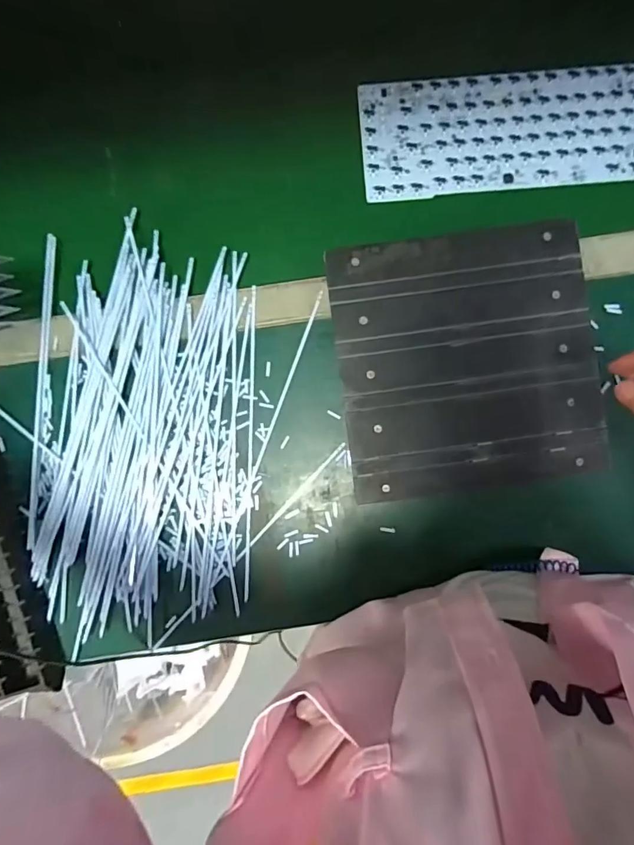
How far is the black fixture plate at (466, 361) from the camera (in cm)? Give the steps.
Edges: (340, 377), (594, 345)
Physical span ≈ 24.8 cm
Span in the image = √((594 - 340)² + (377 - 345)²) = 256 px
Focal length ≈ 460 px
Depth = focal length × physical span / span in the image = 460 × 24.8 / 256 = 44.6 cm
